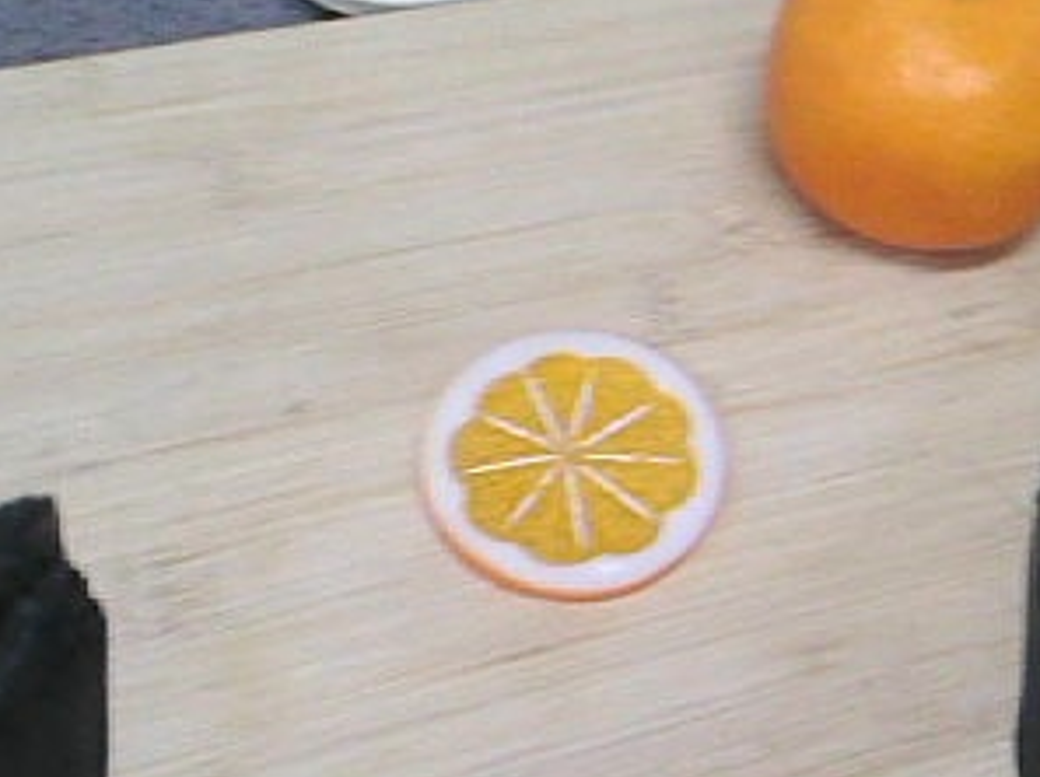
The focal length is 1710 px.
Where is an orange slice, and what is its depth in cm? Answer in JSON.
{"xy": [576, 449], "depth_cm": 32.0}
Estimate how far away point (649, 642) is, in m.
0.30
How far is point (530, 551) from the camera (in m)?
0.30
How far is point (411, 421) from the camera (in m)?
0.32
